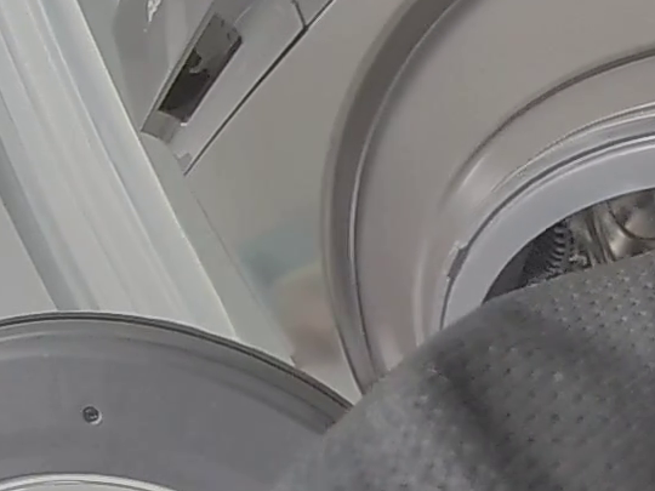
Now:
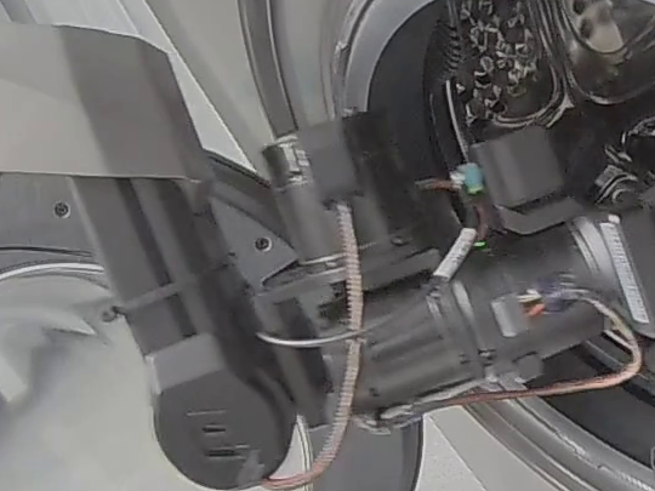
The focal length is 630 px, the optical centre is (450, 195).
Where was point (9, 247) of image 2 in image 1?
[20, 452]
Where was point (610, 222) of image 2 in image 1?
moved
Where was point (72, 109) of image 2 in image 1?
moved
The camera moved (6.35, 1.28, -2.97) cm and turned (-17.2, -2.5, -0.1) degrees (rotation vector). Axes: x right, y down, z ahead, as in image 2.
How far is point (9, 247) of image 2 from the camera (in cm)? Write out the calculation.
In image 1: (20, 452)
Lens distortion: too large to triangulate
Depth ≈ 34.9 cm
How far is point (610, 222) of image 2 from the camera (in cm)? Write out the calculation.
In image 1: it moved, so can't triangulate
Depth ≈ 23.3 cm
